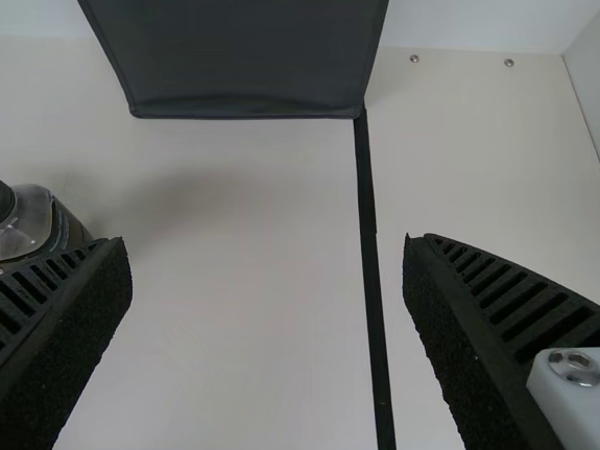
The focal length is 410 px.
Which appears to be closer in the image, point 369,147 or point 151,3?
point 151,3

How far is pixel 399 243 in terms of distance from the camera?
18.54 inches

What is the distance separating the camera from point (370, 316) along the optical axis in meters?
0.435

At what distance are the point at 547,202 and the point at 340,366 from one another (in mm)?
328

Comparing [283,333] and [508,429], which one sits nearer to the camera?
[508,429]

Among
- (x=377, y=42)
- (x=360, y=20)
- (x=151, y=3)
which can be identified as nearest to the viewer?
(x=151, y=3)

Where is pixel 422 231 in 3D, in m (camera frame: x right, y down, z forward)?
(0.142, 0.007, 0.479)

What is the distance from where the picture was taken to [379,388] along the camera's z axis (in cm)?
40.7

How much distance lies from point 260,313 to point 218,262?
0.073 meters

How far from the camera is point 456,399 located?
0.082 meters

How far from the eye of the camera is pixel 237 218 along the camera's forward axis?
1.547 feet

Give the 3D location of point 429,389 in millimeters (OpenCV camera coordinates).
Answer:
(129, 164, 409)

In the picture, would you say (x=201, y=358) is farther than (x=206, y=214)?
No

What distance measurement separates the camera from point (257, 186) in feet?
1.607

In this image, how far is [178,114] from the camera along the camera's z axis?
1.687 ft

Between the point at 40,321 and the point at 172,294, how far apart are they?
36.7 centimetres

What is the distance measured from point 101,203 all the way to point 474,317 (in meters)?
0.472

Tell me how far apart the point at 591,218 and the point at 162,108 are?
0.547m

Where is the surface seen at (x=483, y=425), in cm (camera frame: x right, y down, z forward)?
(3.2, 3.5, 7.1)

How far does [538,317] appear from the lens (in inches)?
3.14

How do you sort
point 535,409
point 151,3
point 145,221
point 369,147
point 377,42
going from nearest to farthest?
point 535,409
point 151,3
point 377,42
point 145,221
point 369,147

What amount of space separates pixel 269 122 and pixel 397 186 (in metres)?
0.181

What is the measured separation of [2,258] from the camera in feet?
1.047
